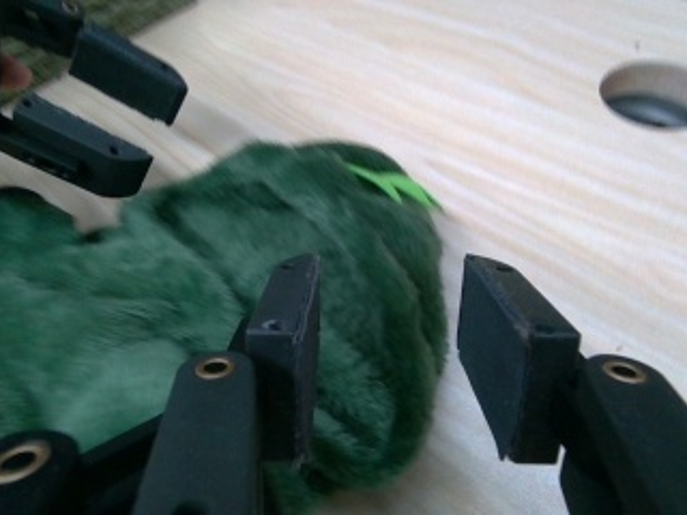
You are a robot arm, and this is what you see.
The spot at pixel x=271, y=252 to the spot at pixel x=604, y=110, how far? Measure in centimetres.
16.7 centimetres
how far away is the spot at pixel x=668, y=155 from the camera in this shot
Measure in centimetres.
19.1 centimetres
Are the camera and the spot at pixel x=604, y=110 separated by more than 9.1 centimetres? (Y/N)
Y
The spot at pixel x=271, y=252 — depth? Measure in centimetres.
15.5 centimetres
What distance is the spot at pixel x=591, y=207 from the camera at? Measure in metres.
0.182 metres
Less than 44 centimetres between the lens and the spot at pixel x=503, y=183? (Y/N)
Y
